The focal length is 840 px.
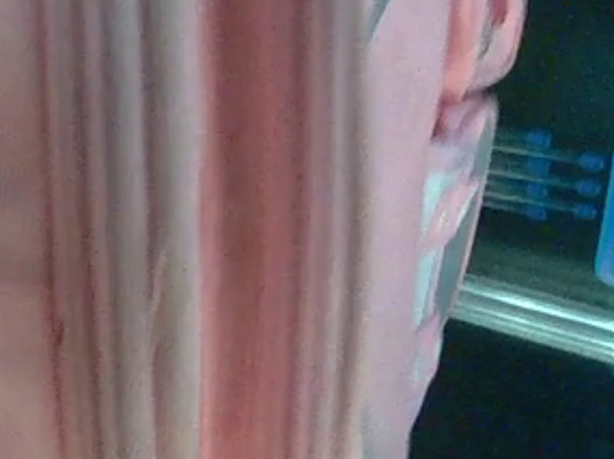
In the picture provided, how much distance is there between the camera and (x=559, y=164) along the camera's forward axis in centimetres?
70.1

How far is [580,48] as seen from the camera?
578 millimetres

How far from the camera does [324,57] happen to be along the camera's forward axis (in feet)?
0.39

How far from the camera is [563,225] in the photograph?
0.78 m

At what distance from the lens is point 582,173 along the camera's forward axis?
69.8 centimetres

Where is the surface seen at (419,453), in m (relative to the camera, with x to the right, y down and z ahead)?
(0.112, 0.230, 0.883)

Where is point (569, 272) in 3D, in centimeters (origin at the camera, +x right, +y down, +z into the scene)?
(24.5, 4.2, 84.6)

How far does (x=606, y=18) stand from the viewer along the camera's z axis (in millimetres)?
546

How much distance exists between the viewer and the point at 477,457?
2.855 ft

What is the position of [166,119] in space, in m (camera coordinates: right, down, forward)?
(-0.018, -0.014, 0.108)

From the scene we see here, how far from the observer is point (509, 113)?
26.10 inches

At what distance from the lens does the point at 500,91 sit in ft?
2.11
